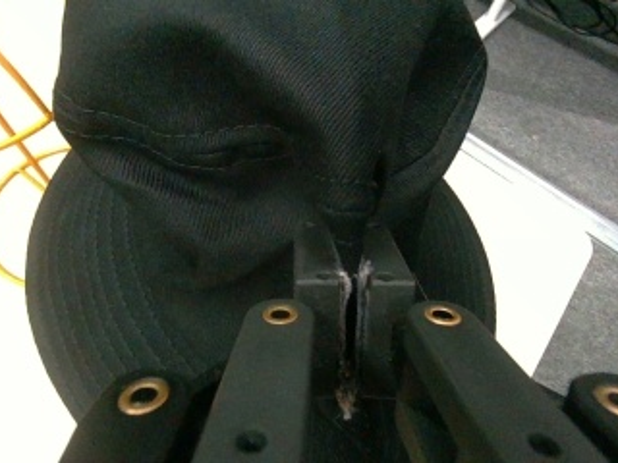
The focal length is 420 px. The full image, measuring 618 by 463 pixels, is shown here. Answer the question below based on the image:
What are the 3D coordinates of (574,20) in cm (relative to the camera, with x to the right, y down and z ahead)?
(101.8, -81.3, 163.5)

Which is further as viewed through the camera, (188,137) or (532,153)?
(532,153)

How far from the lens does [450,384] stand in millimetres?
60

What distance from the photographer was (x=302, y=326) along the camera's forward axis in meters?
0.07

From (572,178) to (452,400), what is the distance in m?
1.44

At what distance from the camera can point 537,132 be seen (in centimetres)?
134.0

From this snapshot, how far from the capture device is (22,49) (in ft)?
1.60

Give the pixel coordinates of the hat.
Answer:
[273,145]

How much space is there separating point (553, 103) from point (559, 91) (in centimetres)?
6.7

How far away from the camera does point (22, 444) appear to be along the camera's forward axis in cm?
30.6

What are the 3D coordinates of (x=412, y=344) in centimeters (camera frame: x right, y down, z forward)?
(1.8, 1.9, 7.3)

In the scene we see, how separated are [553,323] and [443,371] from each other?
396 millimetres

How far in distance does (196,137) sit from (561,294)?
1.359 feet

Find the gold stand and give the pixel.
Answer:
(10,137)

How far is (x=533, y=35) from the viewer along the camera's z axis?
157.0 centimetres

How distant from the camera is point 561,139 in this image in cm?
133.5

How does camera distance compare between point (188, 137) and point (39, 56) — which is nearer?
point (188, 137)

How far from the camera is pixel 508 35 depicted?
5.105 feet

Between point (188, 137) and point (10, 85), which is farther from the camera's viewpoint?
point (10, 85)
